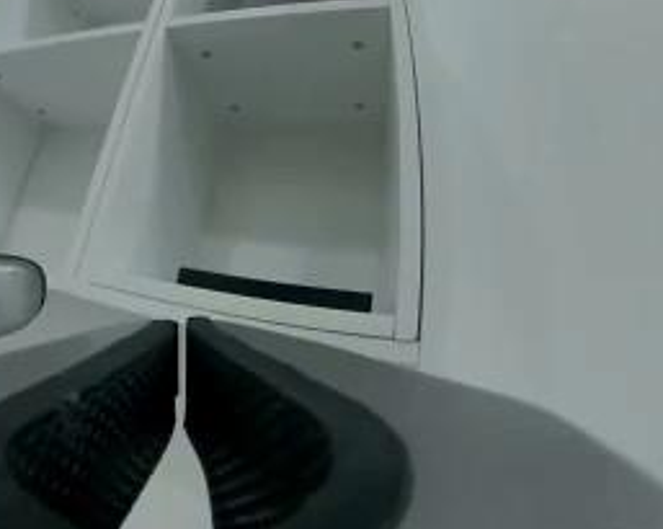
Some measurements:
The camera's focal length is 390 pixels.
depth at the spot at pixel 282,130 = 60.7 centimeters
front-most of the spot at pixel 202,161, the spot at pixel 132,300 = the spot at pixel 132,300
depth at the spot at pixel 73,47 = 40.4 centimeters
